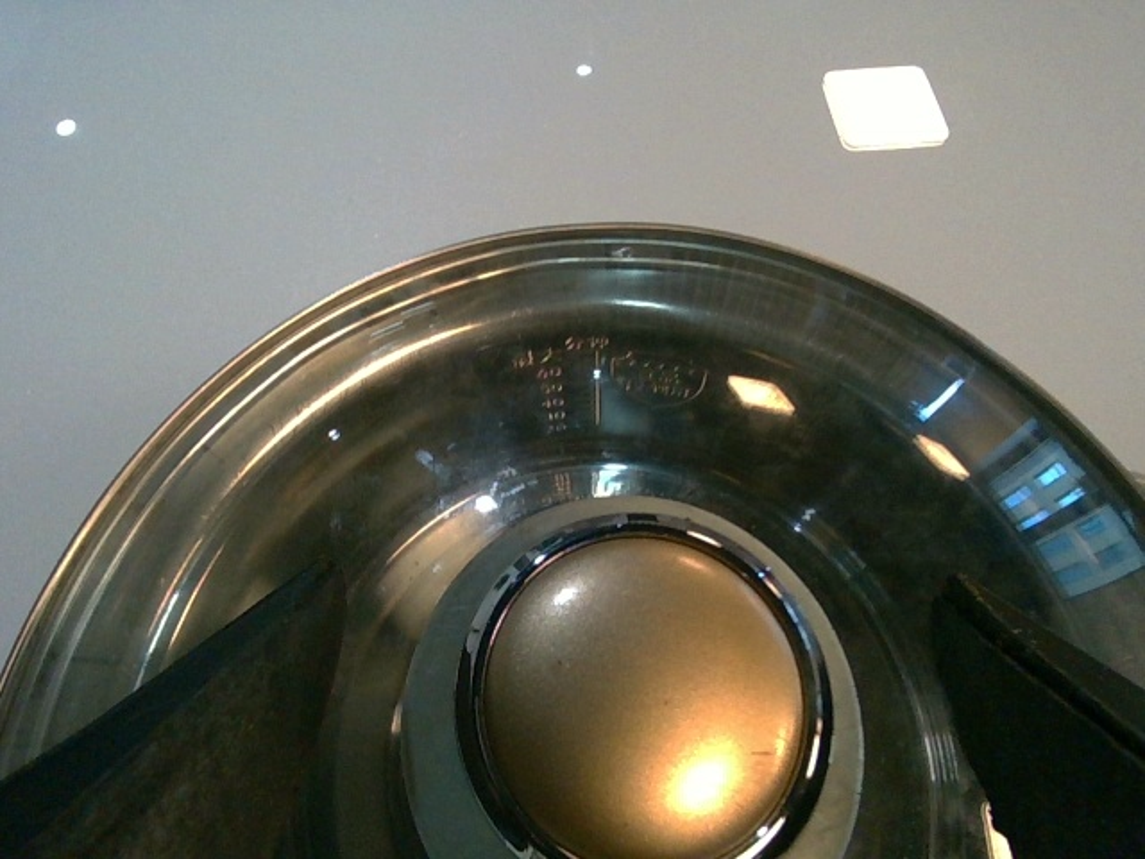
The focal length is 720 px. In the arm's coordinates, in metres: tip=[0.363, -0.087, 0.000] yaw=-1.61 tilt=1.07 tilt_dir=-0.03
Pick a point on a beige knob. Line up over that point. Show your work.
Beige knob: pixel (644, 707)
Where the gripper would land: (633, 590)
Offset right in the image ≈ 0.000 m
Offset up in the image ≈ -0.018 m
Image right, in the arm's axes = (cos(yaw), sin(yaw)) = (cos(-1.61), sin(-1.61)) = (-0.039, -0.999)
Image up, in the arm's axes = (-sin(yaw), cos(yaw)) = (0.999, -0.039)
Move = offset right · image right + offset up · image up = 0.000 · (-0.039, -0.999) + (-0.018) · (0.999, -0.039) = (-0.018, 0.001) m
Target = tip + move = (0.363, -0.087) + (-0.018, 0.001) = (0.345, -0.086) m
Distance to move = √((-0.018)² + 0.001²) = 0.018 m
Already lined up (within 0.02 m)? 0.018 < 0.02, so yes
